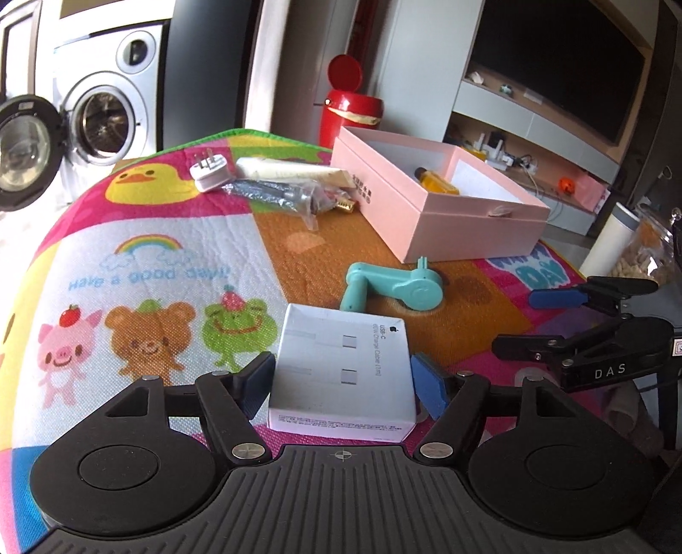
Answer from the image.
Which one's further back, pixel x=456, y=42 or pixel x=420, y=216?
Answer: Pixel x=456, y=42, I'd say.
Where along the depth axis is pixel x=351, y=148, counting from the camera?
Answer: Approximately 0.340 m.
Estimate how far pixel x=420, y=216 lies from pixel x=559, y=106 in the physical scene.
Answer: Estimated: 2.311 m.
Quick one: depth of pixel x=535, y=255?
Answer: Around 0.353 m.
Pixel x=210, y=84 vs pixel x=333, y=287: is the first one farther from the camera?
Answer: yes
